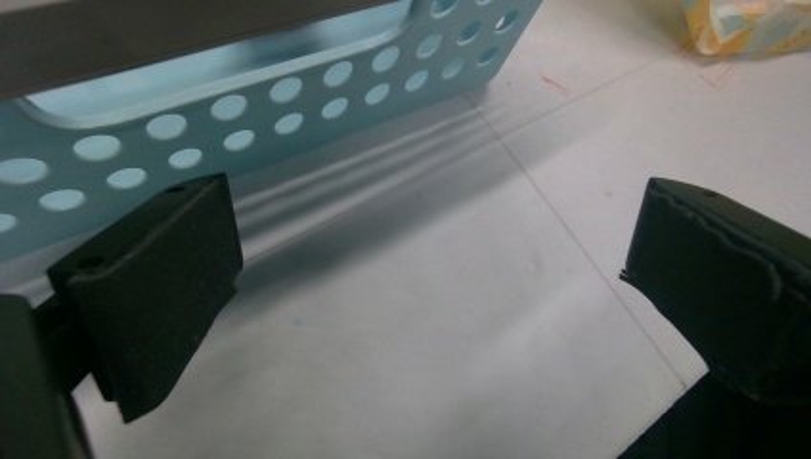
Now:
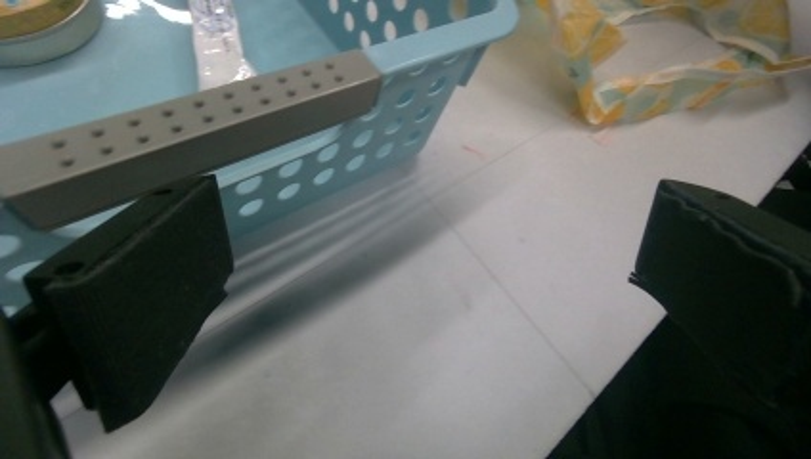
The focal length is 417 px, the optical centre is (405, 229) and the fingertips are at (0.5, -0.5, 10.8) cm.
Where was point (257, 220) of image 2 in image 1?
[295, 142]
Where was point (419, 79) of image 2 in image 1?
out of view
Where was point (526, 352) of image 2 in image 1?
[605, 325]
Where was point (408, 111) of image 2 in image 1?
[488, 15]
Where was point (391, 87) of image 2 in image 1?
out of view
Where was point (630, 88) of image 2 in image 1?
[759, 15]
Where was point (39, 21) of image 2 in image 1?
out of view
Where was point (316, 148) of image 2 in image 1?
[371, 47]
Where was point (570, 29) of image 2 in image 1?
out of view
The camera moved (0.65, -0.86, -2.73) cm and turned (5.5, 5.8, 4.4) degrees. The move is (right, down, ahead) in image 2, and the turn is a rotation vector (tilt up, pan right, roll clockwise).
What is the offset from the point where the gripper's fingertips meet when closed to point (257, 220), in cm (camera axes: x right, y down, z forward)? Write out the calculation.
Same point in image 1: (295, 142)
Lens distortion: small
With the camera's turn undone = (295, 142) rotated by (-5.5, -5.8, -4.4) degrees = (245, 191)
Shift in y = 191 - 220 = -29 px
Pixels from centre = 191 - 229 = -38 px
Depth = (focal length * move down - pixels from centre * move ahead) / shift = (417 * (-0.86) - (-38) * (-2.73)) / (-29) = (-358.62 - 103.74) / (-29) = -462.36 / (-29) = 15.9 cm
Right of the camera = (x - centre x) * depth / focal length = (257 - 405) * 15.9 / 417 = -5.6 cm
Down from the camera = (y - centre y) * depth / focal length = (220 - 229) * 15.9 / 417 = -0.3 cm
Offset = (right, down, depth) - fingertips = (-5.6, -0.3, 15.9) - (0.5, -0.5, 10.8) = (-6.1, 0.2, 5.1) cm
Between the fingers? no
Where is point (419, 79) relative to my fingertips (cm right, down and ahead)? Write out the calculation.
Same point in image 1: out of view, so can't triangulate
Depth ≈ 14.2 cm
Right of the camera = (x - centre x) * depth / focal length = (419 - 405) * 14.2 / 417 = 0.5 cm
Down from the camera = (y - centre y) * depth / focal length = (79 - 229) * 14.2 / 417 = -5.1 cm
Offset = (right, down, depth) - fingertips = (0.5, -5.1, 14.2) - (0.5, -0.5, 10.8) = (0.0, -4.6, 3.4) cm
Between the fingers? no
